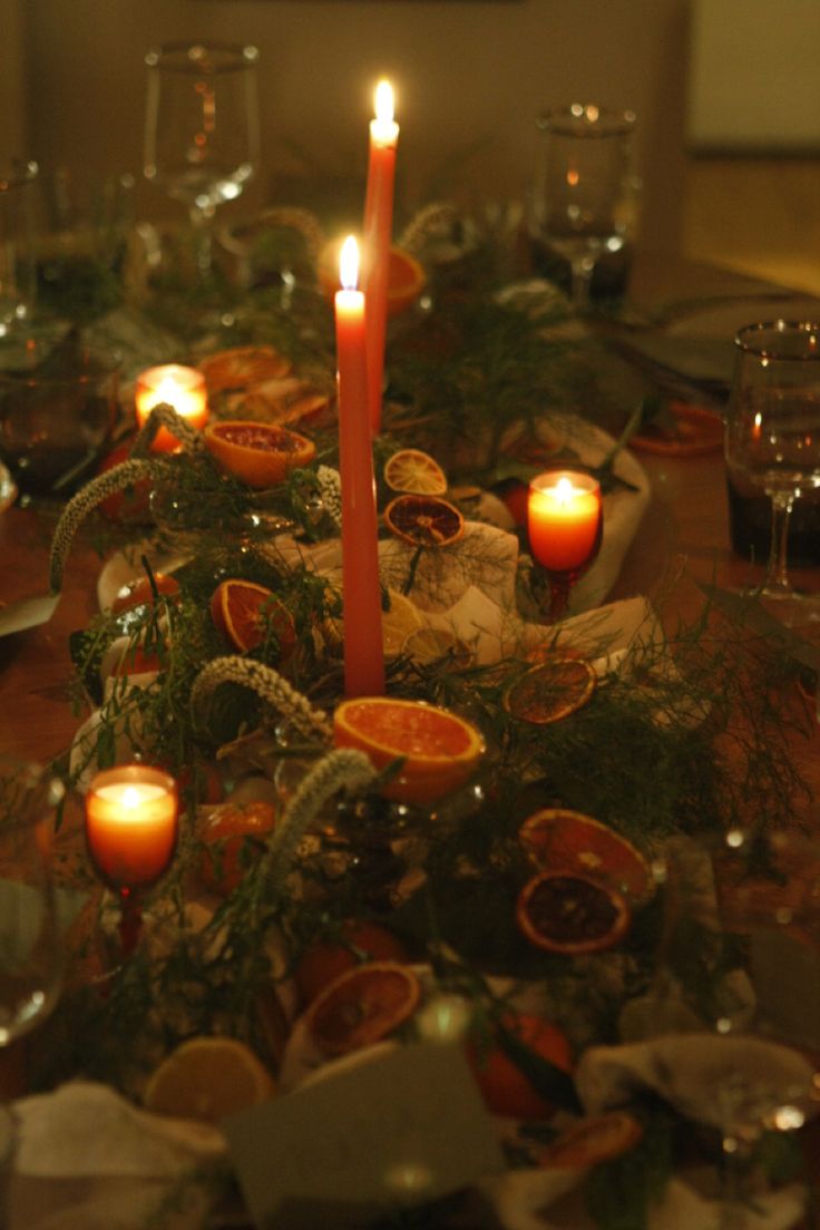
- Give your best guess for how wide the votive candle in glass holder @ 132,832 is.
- Approximately 4.1 centimeters
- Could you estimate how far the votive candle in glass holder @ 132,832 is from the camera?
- Approximately 106.3 centimeters
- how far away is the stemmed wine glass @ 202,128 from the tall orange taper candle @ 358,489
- Approximately 117.6 centimeters
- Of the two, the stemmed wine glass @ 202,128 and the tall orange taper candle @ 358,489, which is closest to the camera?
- The tall orange taper candle
